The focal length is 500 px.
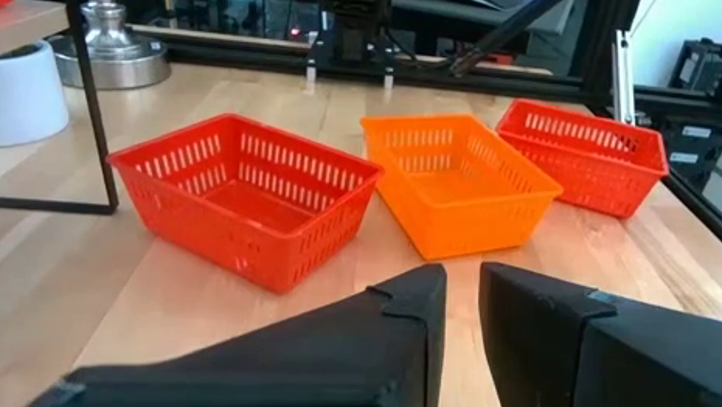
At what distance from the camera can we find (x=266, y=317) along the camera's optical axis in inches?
12.19

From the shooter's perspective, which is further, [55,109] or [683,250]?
[55,109]

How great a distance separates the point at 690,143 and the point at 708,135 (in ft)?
0.105

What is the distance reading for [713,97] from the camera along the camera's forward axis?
77.5 cm

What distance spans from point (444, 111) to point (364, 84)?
13.6cm

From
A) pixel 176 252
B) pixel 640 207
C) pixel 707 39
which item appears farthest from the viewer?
pixel 707 39

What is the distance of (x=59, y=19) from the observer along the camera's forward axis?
314 mm

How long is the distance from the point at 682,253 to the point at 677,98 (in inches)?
18.74

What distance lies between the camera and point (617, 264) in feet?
1.271

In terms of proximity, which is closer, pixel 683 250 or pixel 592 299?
pixel 592 299

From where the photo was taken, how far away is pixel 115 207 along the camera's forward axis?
399 millimetres

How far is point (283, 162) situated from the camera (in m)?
0.411

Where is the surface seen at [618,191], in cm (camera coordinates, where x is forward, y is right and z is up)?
(43.5, 23.5, 1.1)

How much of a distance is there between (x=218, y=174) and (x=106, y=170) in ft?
0.259

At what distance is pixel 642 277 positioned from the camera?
0.375 m

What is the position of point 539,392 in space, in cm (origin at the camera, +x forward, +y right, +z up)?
(6.7, 2.5, -2.6)

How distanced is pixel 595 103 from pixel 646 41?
3258 mm

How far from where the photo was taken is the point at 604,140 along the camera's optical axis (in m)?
0.510

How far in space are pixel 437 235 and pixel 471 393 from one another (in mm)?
119

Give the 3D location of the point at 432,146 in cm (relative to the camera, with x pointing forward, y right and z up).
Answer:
(47.8, 6.9, 5.4)

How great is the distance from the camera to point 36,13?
29.8 centimetres

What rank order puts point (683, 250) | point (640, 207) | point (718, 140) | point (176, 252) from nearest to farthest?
point (176, 252) < point (683, 250) < point (640, 207) < point (718, 140)

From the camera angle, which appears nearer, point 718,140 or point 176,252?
point 176,252
